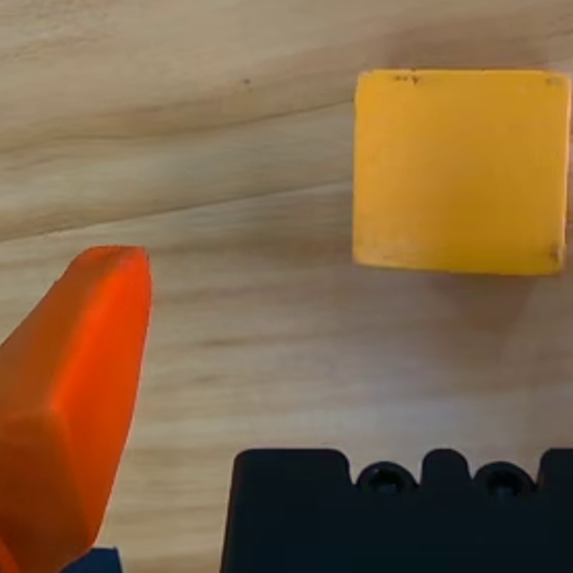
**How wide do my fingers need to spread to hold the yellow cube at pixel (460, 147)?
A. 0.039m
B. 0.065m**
A

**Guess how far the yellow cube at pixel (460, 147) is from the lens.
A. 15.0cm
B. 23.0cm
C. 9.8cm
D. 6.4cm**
A

